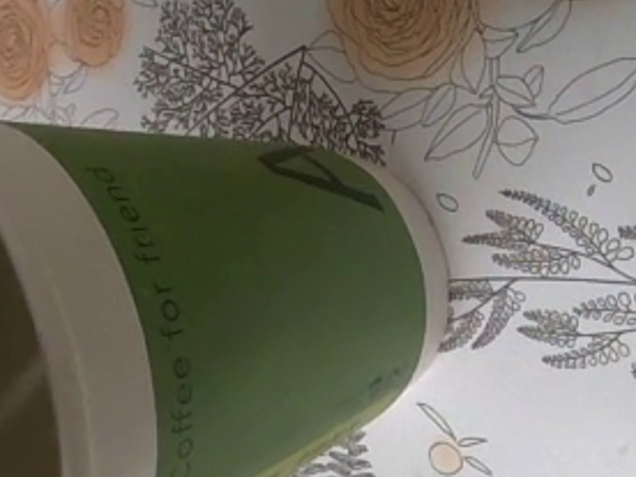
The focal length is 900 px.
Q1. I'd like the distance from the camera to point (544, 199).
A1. It's about 0.18 m away.

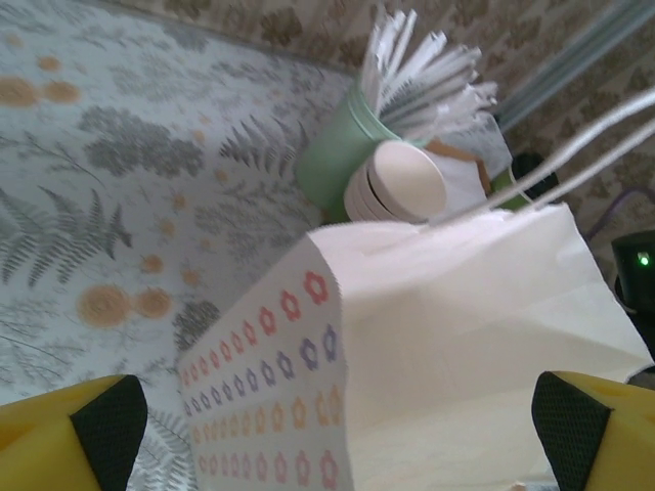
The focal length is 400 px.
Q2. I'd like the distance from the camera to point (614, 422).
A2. It's about 0.07 m away.

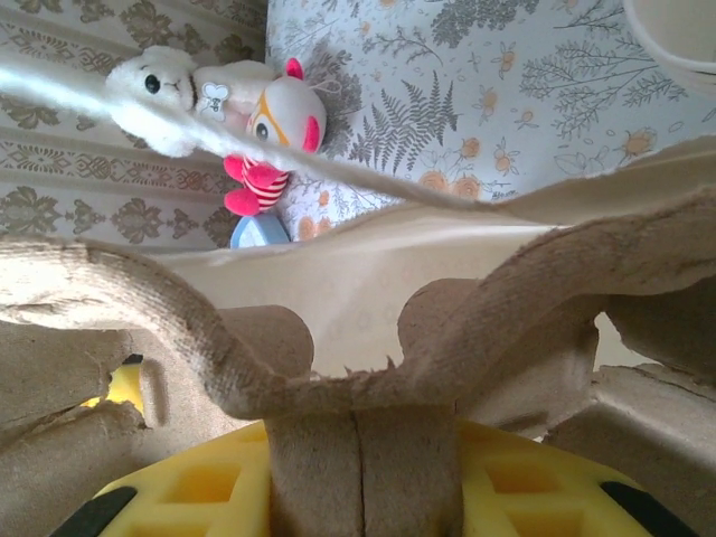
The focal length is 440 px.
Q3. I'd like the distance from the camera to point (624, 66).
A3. It's about 0.31 m away.

